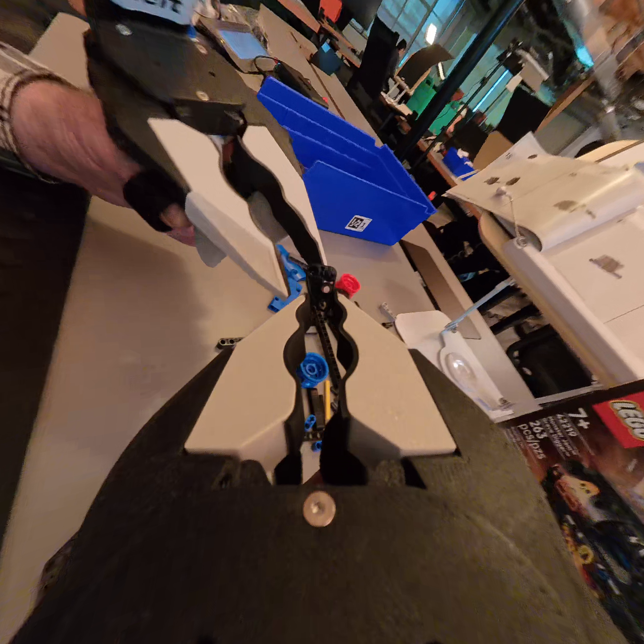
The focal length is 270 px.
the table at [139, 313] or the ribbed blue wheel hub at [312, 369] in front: The table.
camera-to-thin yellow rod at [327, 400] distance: 26.2 centimeters.
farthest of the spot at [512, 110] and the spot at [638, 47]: The spot at [638, 47].
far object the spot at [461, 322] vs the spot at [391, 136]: The spot at [391, 136].
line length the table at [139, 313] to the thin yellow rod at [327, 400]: 18.0 centimeters.
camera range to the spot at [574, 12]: 405.0 centimeters.
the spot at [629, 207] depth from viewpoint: 29.0 centimeters.
